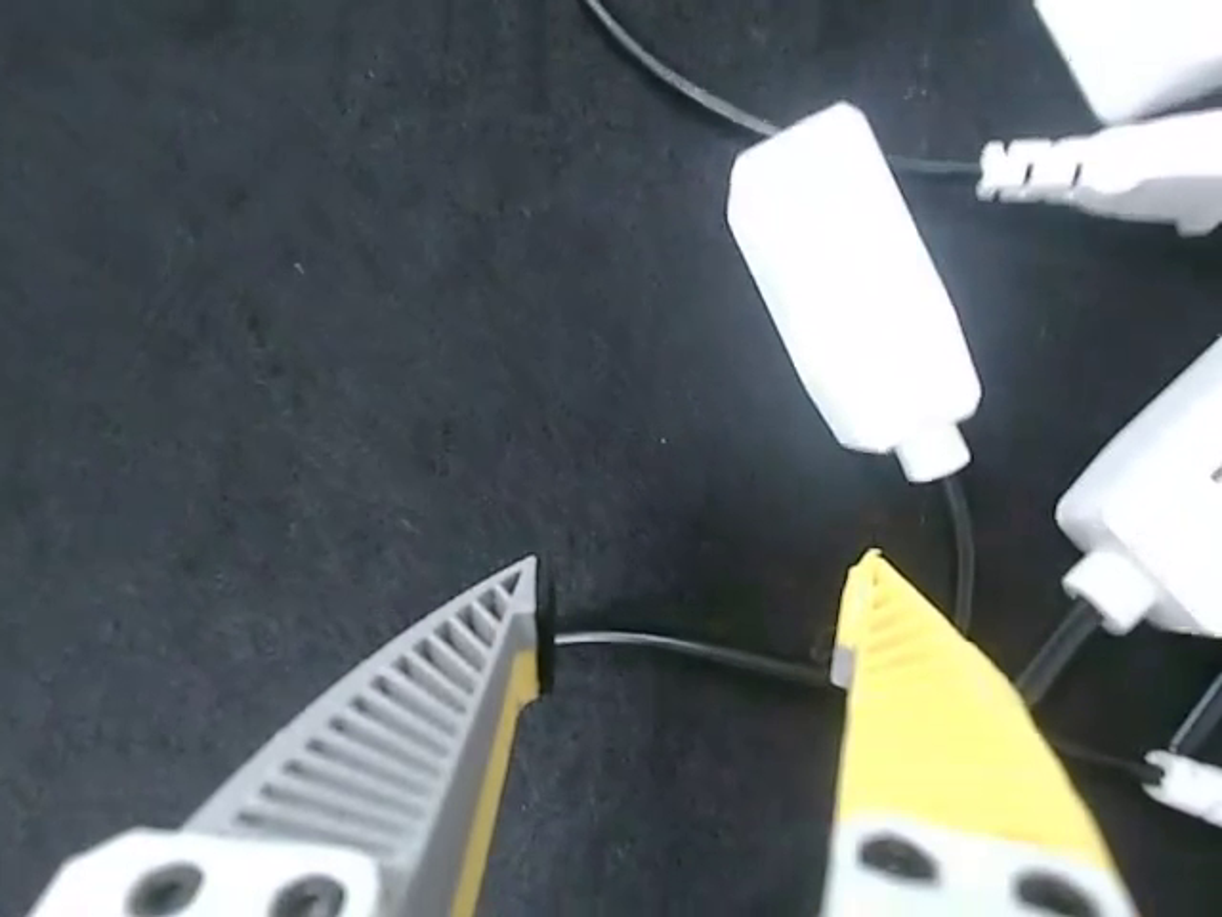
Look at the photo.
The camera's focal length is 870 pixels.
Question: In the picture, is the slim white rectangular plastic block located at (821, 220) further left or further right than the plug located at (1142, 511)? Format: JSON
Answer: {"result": "left"}

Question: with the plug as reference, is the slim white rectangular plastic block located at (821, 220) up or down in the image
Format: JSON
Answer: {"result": "up"}

